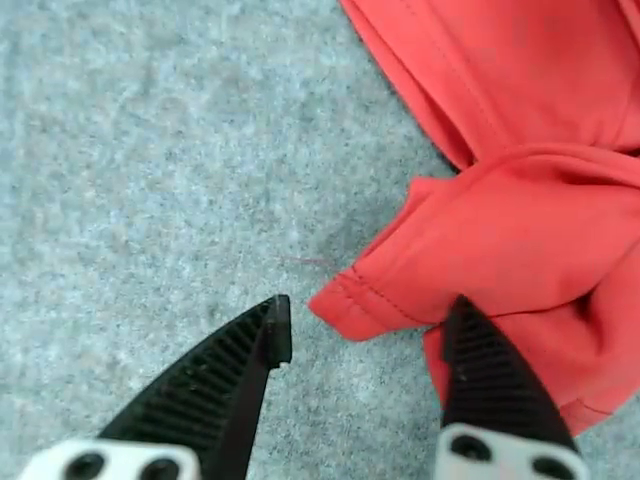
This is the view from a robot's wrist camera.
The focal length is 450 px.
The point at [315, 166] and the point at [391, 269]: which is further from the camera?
the point at [315, 166]
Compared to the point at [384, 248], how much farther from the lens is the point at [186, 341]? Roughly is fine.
1 inch
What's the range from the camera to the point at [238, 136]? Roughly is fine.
6 inches
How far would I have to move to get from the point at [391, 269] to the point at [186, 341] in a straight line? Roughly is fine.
3 inches
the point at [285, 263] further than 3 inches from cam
yep
